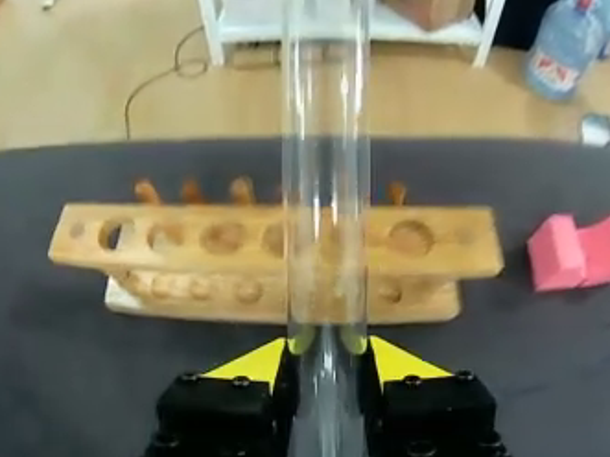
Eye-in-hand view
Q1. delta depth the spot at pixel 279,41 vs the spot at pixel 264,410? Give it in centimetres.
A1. approx. 146.1 centimeters

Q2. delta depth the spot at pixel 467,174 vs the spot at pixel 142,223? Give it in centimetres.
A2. approx. 10.9 centimeters

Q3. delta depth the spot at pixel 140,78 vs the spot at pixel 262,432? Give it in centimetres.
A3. approx. 148.1 centimeters

